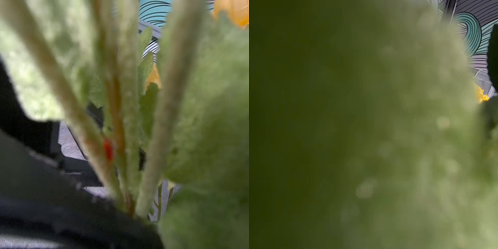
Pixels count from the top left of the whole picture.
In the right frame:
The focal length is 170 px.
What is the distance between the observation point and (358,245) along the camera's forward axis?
51 millimetres

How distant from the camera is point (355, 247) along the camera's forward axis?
5.2cm

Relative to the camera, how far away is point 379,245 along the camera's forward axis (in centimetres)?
4.8

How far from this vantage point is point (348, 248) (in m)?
0.051

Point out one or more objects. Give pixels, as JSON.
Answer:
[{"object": "blurred leaf", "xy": [401, 153]}]

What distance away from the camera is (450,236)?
49 millimetres
